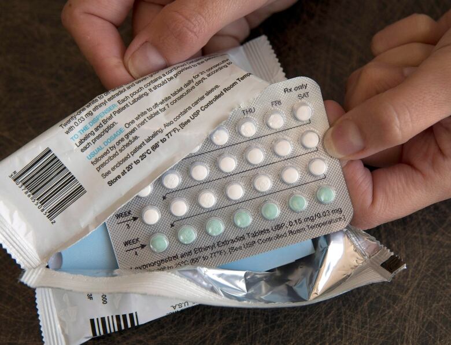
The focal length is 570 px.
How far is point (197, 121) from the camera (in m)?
0.21
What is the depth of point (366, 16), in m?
0.27
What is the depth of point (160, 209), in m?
0.22
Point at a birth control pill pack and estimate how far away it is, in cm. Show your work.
Position in the image: (240, 188)
Edges: (118, 259), (328, 125)
Span in the image = √((328 - 118)² + (259 - 125)²) = 249 px
Actual span ≈ 9.7 cm
Distance = focal length · actual span / span in the image = 570 · 9.7 / 249 = 22.2 cm
